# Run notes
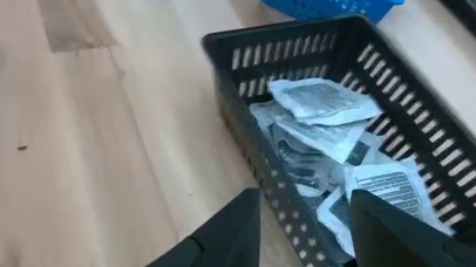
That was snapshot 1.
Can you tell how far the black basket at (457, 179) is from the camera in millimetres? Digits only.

195

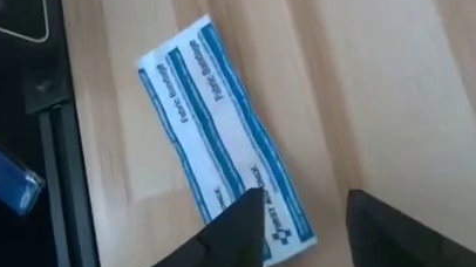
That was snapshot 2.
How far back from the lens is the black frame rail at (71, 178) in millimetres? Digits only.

161

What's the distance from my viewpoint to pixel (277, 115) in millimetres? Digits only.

127

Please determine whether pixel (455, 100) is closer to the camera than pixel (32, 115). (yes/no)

yes

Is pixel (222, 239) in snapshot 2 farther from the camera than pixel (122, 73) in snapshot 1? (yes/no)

no

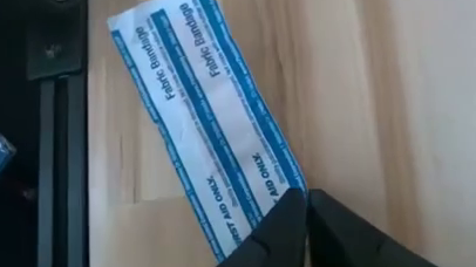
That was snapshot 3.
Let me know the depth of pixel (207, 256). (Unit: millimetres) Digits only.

100

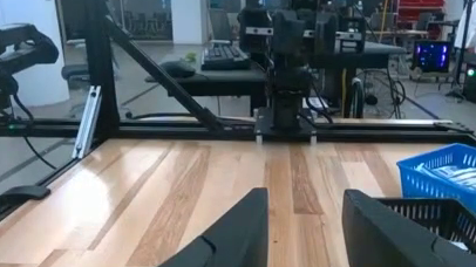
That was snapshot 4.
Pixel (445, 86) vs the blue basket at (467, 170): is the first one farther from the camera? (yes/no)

yes

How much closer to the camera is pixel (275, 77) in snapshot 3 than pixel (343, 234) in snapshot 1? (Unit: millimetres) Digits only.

77

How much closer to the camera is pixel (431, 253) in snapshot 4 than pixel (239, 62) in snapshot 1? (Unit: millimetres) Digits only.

147

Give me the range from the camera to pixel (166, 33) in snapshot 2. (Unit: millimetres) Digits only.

150

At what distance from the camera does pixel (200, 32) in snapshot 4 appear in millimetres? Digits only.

4152

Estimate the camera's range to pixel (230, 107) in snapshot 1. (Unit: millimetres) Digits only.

193

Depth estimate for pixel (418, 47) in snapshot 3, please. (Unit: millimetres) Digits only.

88

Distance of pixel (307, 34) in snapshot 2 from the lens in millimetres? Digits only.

125

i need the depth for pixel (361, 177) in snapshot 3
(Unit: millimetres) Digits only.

89

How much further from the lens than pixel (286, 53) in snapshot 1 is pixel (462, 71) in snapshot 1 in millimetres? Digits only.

87

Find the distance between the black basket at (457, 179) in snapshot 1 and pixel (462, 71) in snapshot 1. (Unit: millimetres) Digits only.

158

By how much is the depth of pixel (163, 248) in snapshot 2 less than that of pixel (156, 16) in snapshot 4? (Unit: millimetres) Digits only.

4022

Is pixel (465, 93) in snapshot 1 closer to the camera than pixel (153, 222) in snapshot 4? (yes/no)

yes

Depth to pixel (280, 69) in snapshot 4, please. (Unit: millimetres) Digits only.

706

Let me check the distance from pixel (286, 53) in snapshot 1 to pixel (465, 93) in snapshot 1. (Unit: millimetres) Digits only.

171

